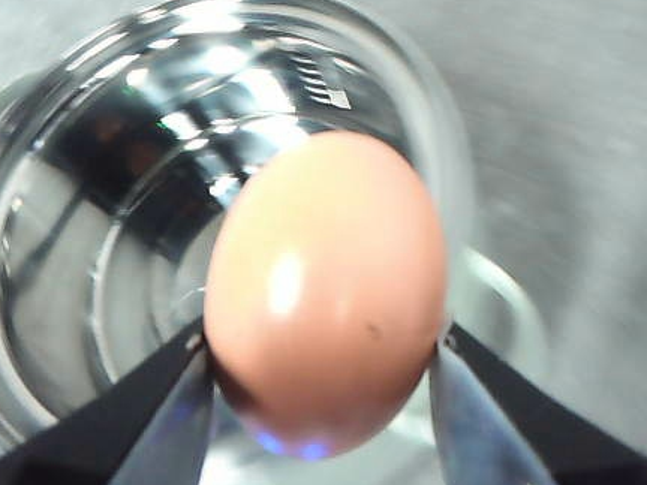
Quick one: depth of the open pot near (x=57, y=220)?
Answer:
The open pot near (x=57, y=220) is at a depth of 36.2 centimeters.
Can you tell me whether the egg near (x=327, y=292) or the spot at (x=84, y=153) is closer to the camera?
Answer:
Of the spot at (x=84, y=153) and the egg near (x=327, y=292), the one nearer the lens is the egg near (x=327, y=292).
which one is more distant the spot at (x=35, y=15) or the spot at (x=117, y=62)
Answer:
Between the spot at (x=35, y=15) and the spot at (x=117, y=62), the one lying at greater depth is the spot at (x=35, y=15).
